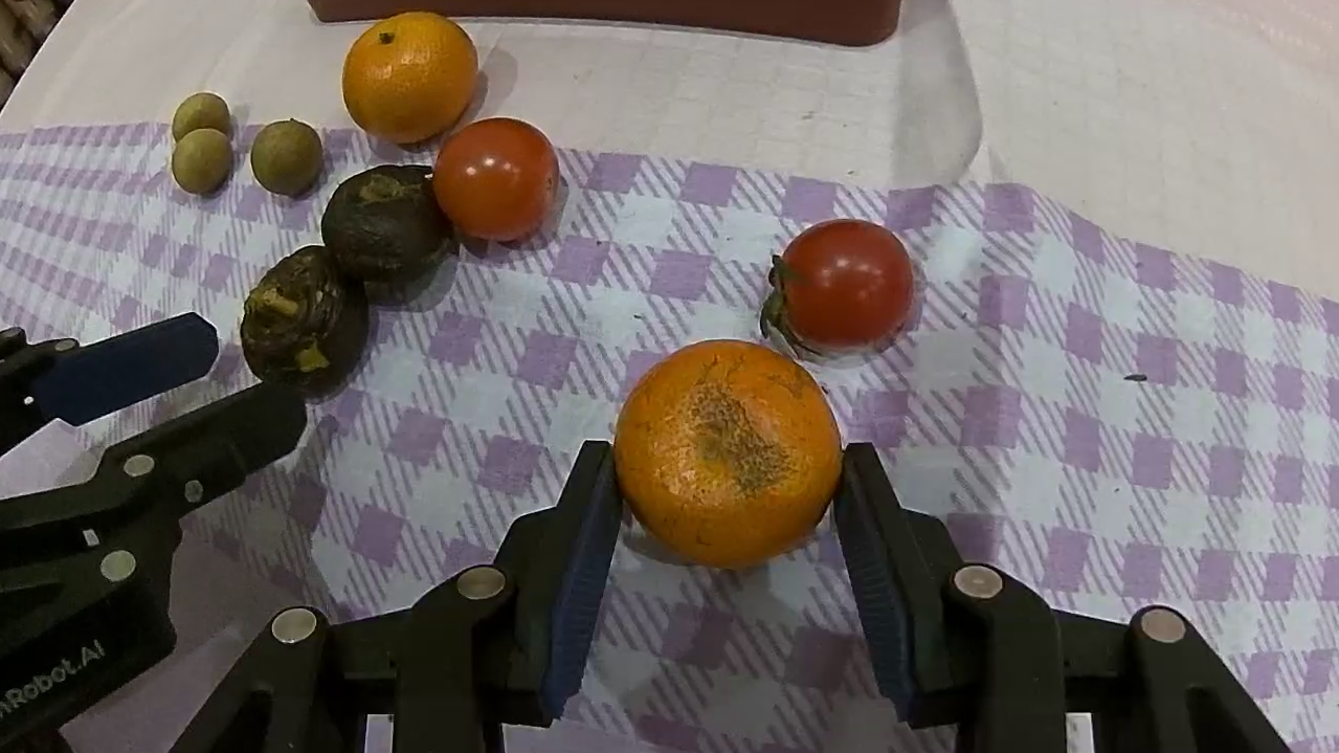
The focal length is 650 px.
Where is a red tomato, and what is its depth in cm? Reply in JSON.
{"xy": [848, 283], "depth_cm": 12.4}
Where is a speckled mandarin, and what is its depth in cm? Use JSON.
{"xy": [728, 456], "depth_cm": 10.3}
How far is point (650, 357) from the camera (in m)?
0.144
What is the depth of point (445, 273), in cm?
15.7
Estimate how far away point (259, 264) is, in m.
0.165
